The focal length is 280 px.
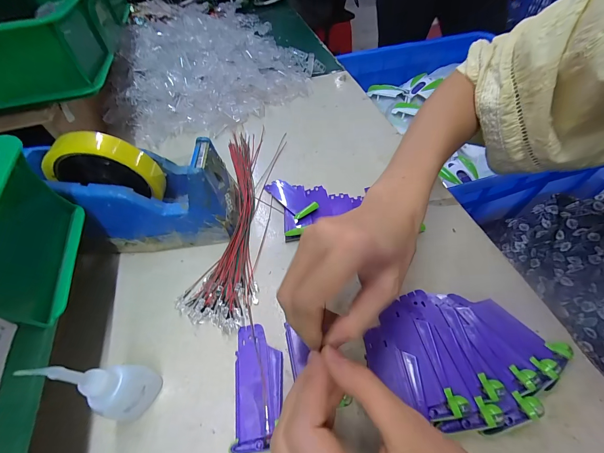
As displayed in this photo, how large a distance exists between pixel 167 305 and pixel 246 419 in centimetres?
12.6

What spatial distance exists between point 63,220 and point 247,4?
77.1cm

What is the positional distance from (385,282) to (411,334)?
0.085 meters

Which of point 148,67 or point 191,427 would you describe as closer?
point 191,427

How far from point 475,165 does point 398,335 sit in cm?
45.7

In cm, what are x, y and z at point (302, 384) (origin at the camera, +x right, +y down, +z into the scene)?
(0.0, 8.2, 14.5)

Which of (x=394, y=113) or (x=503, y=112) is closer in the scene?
(x=503, y=112)

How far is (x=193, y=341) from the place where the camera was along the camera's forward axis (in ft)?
0.814

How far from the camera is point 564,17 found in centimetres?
21.3

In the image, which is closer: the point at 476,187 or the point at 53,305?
the point at 53,305

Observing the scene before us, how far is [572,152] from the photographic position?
245 mm

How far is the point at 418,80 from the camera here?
69.7 cm

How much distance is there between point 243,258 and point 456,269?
21.7 cm

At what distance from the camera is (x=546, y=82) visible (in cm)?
22.5

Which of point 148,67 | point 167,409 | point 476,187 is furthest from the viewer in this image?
point 148,67

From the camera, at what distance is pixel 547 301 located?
348 mm

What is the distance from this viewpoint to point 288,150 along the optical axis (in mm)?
392

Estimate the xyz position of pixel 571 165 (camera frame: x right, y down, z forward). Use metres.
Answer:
(0.244, -0.055, 0.252)

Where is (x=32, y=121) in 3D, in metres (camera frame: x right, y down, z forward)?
(-0.311, -0.121, 0.323)

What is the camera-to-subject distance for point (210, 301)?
262mm

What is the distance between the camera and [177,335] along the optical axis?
252 millimetres

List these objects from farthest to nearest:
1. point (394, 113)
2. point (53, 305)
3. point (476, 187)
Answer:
point (394, 113) → point (476, 187) → point (53, 305)

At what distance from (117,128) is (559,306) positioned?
2.141 feet
